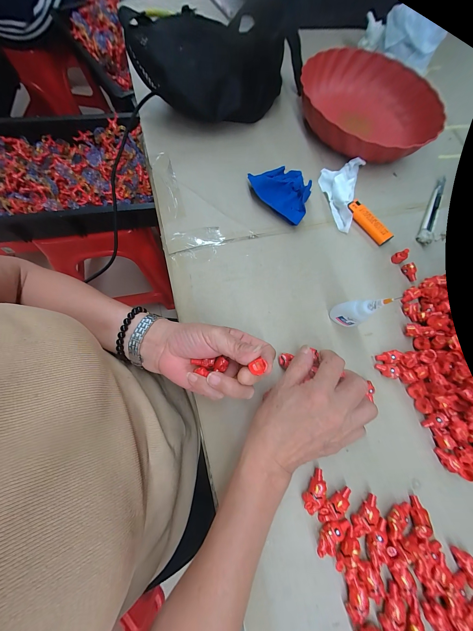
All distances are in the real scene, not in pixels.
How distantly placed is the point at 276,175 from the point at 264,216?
0.07 metres

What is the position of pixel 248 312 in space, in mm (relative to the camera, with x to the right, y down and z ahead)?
(16, -3, 303)

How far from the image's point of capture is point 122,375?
0.26 m

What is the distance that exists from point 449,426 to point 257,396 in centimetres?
22.1

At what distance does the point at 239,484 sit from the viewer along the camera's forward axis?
0.703 ft

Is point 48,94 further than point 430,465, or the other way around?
point 48,94

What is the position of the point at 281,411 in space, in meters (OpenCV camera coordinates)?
(0.043, 0.091, 0.224)

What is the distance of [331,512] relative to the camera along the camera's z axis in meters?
0.24

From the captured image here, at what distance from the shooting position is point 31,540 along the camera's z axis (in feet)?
0.42

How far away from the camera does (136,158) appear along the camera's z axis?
0.59 meters

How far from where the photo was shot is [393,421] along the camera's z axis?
0.28 metres

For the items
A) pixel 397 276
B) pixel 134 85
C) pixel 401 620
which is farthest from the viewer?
pixel 134 85

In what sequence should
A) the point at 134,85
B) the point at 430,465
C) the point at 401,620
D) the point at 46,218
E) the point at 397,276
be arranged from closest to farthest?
the point at 401,620 → the point at 430,465 → the point at 397,276 → the point at 134,85 → the point at 46,218

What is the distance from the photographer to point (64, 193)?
22.63 inches

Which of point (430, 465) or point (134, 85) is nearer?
point (430, 465)

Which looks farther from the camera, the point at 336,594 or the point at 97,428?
the point at 336,594

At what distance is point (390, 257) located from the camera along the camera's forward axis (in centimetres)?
34.9

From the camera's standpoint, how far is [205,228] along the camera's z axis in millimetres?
333

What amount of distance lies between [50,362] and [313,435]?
0.750 ft

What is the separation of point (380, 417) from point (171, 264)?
13.05 inches

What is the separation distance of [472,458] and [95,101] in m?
1.73

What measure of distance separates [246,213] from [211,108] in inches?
7.70

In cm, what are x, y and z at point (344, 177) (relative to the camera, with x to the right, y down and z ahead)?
(16.9, -21.6, 36.9)
